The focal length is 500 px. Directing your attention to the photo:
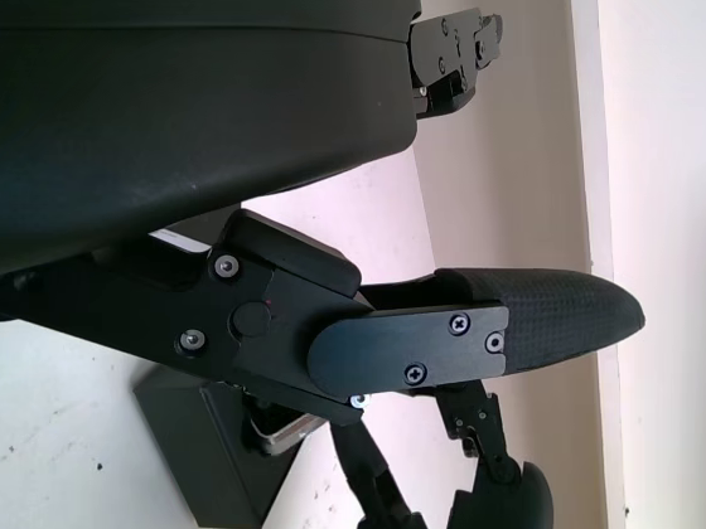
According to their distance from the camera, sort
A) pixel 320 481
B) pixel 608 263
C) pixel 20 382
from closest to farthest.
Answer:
pixel 20 382
pixel 320 481
pixel 608 263

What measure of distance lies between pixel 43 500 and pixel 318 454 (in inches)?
7.18

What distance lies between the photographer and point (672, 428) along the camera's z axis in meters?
0.478

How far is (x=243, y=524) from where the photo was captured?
0.676ft

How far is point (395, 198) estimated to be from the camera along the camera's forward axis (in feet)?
1.428

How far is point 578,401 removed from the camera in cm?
51.7

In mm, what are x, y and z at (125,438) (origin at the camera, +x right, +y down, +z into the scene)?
(-88, 67, 196)

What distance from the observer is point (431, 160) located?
18.60 inches

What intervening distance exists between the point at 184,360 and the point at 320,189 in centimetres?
26.0

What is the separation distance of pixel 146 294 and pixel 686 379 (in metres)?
0.524

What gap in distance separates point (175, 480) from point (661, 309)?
422 mm

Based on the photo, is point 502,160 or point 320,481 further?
point 502,160

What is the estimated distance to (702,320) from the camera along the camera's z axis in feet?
1.408

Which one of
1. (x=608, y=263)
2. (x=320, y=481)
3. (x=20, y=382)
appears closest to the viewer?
(x=20, y=382)

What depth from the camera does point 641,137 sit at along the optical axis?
391 mm

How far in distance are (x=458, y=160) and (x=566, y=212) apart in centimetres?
11.0

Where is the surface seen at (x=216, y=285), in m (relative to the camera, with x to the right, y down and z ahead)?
(-0.021, 0.003, 0.076)

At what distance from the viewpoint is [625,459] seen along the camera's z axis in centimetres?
50.7

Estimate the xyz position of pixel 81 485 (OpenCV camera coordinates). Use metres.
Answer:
(-0.095, 0.078, 0.178)

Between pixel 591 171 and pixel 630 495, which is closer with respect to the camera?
pixel 591 171

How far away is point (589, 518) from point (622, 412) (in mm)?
165

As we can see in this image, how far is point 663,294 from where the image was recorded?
1.417 feet

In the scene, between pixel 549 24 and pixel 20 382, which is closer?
pixel 20 382
